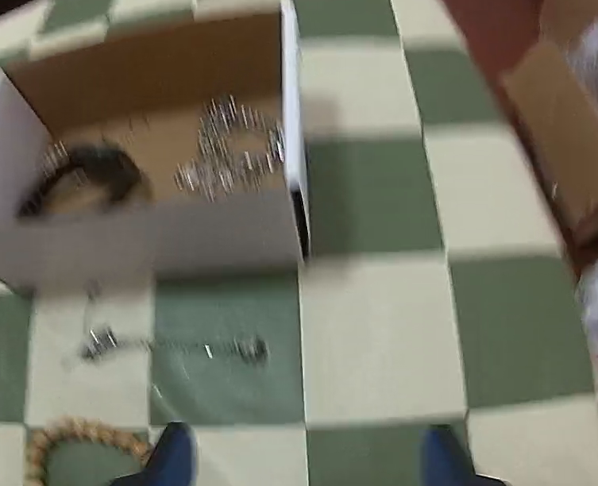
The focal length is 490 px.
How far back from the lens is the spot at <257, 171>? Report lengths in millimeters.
277 millimeters.
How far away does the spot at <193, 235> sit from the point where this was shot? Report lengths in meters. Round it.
0.22 meters.
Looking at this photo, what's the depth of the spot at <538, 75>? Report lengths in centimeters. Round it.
69 centimeters.
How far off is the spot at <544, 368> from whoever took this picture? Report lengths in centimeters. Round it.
22 centimeters.
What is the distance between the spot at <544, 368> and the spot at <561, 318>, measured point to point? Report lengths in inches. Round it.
1 inch.
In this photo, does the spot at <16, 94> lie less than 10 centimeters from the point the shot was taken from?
No.
